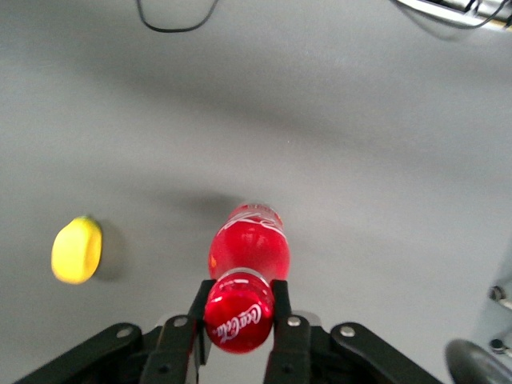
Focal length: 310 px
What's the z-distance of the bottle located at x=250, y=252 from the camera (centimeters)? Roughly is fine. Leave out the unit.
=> 16
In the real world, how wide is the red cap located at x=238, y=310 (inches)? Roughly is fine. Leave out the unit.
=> 1
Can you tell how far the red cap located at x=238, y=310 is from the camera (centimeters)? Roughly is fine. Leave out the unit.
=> 11
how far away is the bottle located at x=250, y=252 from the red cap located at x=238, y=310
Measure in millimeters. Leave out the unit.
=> 52
